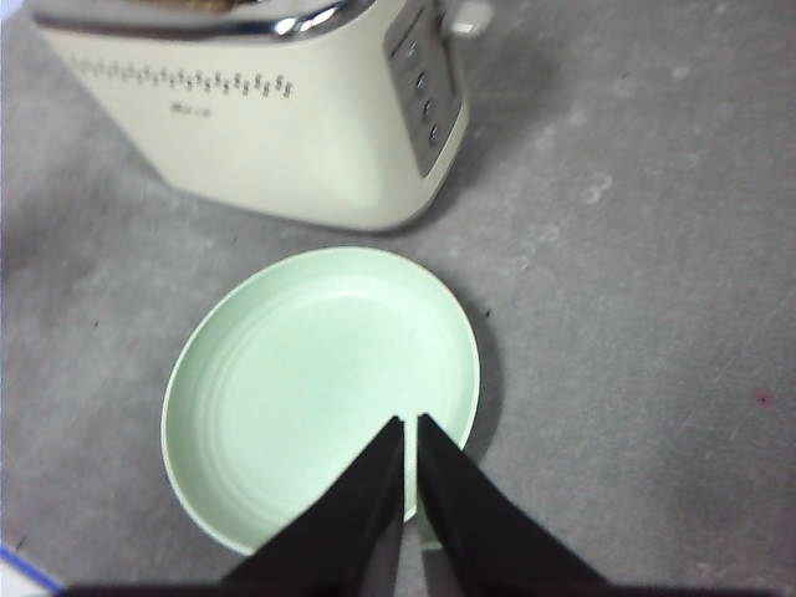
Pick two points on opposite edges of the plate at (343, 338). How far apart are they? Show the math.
True span ≈ 19.7 cm
Opposite edges: (162, 429), (476, 358)
Span in the image = √((476 − 162)² + (429 − 358)²) = 322 px
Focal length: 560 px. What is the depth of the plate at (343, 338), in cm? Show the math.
Distance from the camera = focal length × true span / span in the image = 560 × 19.7 / 322 = 34.3 cm
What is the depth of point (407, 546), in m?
0.31
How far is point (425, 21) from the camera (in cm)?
32.6
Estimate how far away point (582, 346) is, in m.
0.34
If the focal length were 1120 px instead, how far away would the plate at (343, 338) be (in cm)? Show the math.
Distance from the camera = focal length × true span / span in the image = 1120 × 19.7 / 322 = 68.5 cm
